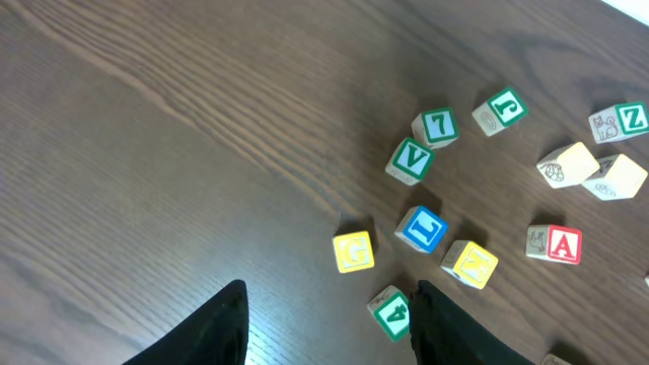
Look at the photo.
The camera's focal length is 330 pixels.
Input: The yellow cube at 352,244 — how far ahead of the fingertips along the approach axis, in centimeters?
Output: 15.5 centimeters.
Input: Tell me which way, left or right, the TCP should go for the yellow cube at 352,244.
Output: Right.
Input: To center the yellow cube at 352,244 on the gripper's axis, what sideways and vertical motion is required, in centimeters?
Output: Right 2.2 centimeters; down 9.6 centimeters.
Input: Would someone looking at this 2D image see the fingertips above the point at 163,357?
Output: Yes.
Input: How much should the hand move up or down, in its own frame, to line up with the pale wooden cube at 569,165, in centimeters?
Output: Down 4.3 centimeters.
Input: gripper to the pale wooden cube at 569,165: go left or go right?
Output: Right.
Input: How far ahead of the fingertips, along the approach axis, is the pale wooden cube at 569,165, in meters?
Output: 0.201 meters.
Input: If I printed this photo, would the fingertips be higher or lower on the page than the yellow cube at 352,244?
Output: Lower.
